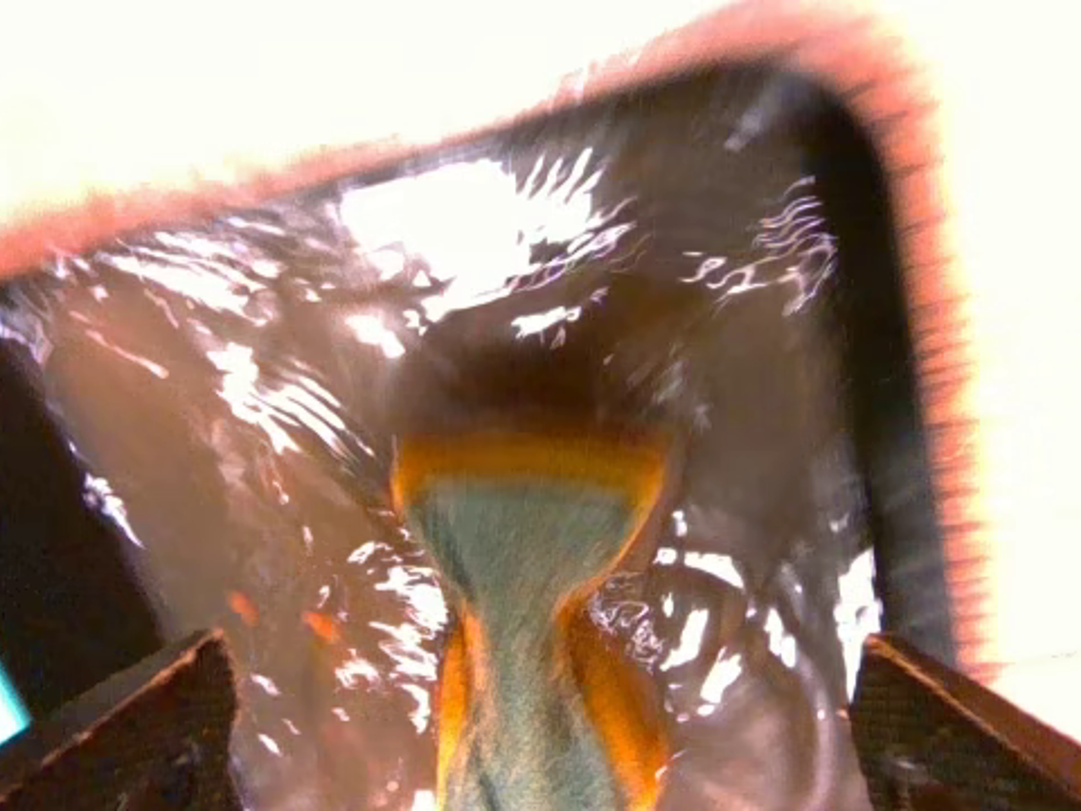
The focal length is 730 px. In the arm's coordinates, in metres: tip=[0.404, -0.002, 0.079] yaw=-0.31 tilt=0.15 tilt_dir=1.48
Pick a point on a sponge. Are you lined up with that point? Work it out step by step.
Sponge: pixel (528, 541)
Where the gripper would land: (549, 518)
Offset right in the image ≈ -0.005 m
Offset up in the image ≈ -0.005 m
Image right, in the arm's axes = (cos(yaw), sin(yaw)) = (cos(-0.31), sin(-0.31)) = (0.952, -0.305)
Image up, in the arm's axes = (-sin(yaw), cos(yaw)) = (0.305, 0.952)
Move = offset right × image right + offset up × image up = -0.005 × (0.952, -0.305) + (-0.005) × (0.305, 0.952) = (-0.006, -0.003) m
Goal = tip + move = (0.404, -0.002) + (-0.006, -0.003) = (0.398, -0.005) m
Distance to move = √((-0.006)² + (-0.003)²) = 0.007 m
Lined up (within 0.02 m)? 0.007 < 0.02, so yes
